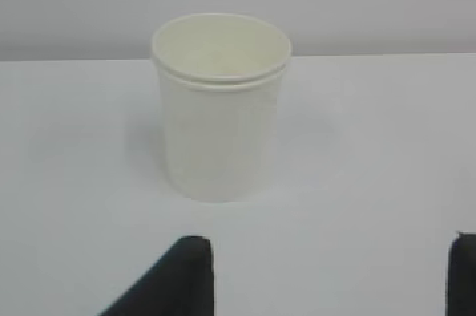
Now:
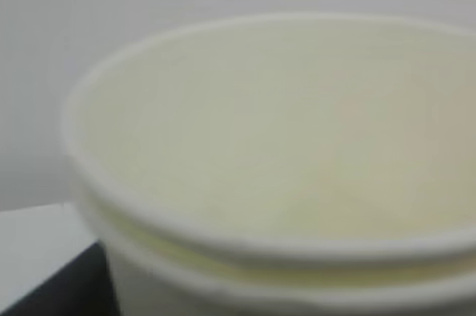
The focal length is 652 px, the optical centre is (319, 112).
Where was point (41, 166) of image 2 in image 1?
[118, 45]
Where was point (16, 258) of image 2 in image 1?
[114, 81]
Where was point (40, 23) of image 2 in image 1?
out of view
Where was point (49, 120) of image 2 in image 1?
[125, 23]
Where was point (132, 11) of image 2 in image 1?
out of view
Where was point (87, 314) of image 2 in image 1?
on the gripper
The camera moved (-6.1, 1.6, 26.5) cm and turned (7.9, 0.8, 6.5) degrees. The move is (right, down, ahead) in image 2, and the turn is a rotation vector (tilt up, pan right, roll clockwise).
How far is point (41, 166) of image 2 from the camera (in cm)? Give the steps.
Same point in image 1: (118, 45)
Lens distortion: small
Without the rotation = (118, 45) rotated by (-7.9, -0.8, -6.5) degrees = (107, 159)
Shift in x = 107 - 41 = 66 px
Pixels from centre = 107 - 319 = -212 px
Depth = (focal length * move right - pixels from centre * move ahead) / shift = (652 * (-6.1) - (-212) * 26.5) / 66 = (-3977.2 - (-5618)) / 66 = 1640.8 / 66 = 24.9 cm
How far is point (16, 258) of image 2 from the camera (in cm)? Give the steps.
Same point in image 1: (114, 81)
Lens distortion: small
Without the rotation = (114, 81) rotated by (-7.9, -0.8, -6.5) degrees = (106, 195)
Shift in x = 106 - 16 = 90 px
Pixels from centre = 106 - 319 = -213 px
Depth = (focal length * move right - pixels from centre * move ahead) / shift = (652 * (-6.1) - (-213) * 26.5) / 90 = (-3977.2 - (-5644.5)) / 90 = 1667.3 / 90 = 18.5 cm
